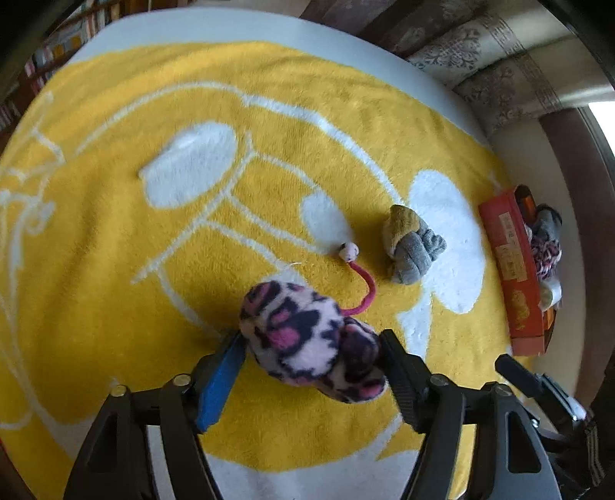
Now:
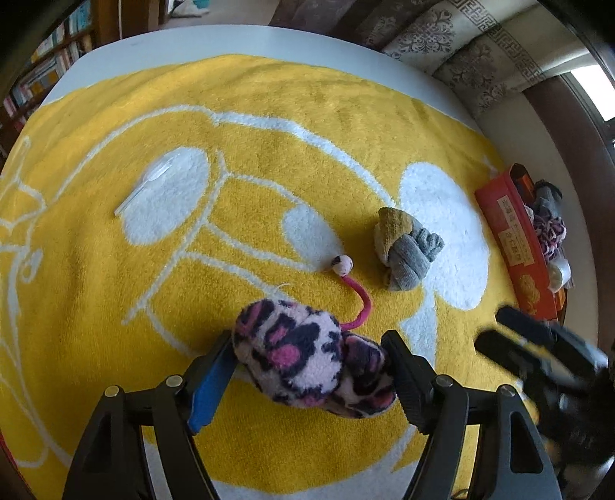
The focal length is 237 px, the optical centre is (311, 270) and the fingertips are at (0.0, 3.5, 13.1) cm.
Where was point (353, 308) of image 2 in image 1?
[357, 294]
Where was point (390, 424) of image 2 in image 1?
[379, 413]
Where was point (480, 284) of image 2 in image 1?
[474, 290]
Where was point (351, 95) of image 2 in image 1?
[373, 97]
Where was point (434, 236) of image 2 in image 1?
[438, 237]
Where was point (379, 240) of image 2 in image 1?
[387, 234]
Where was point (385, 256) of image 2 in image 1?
[392, 249]
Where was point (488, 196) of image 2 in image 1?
[490, 211]
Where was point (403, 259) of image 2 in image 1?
[408, 254]
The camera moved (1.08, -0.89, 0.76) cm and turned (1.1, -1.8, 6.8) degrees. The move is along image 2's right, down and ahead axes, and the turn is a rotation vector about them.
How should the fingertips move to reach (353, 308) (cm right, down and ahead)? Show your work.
In image 1: (357, 294)
Lens distortion: small
Corrected for the turn = (357, 294) rotated by (-1.1, 1.8, -6.8) degrees = (368, 293)
Disparity in x = 368 - 353 = 15 px
Pixels from centre = 368 - 311 = 57 px
Depth = (focal length * move right - pixels from centre * move ahead) / disparity = (237 * 1.08 - 57 * 0.76) / 15 = (255.96 - 43.32) / 15 = 212.64 / 15 = 14.2 cm
Right of the camera = (x - centre x) * depth / focal length = (353 - 311) * 14.2 / 237 = 2.5 cm
Down from the camera = (y - centre y) * depth / focal length = (308 - 270) * 14.2 / 237 = 2.3 cm
From the fingertips = (right, down, depth) - fingertips = (2.5, 2.3, 14.2) - (0.0, 3.5, 13.1) = (2.5, -1.2, 1.1) cm
Between the fingers? maybe
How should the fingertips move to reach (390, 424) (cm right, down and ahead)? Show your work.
In image 1: (379, 413)
Lens distortion: too large to triangulate
Depth by eye ~ 13.4 cm
Right of the camera ~ 5.5 cm
Down from the camera ~ 10.8 cm
From the fingertips = (right, down, depth) - fingertips = (5.5, 10.8, 13.4) - (0.0, 3.5, 13.1) = (5.5, 7.3, 0.3) cm
Between the fingers? no
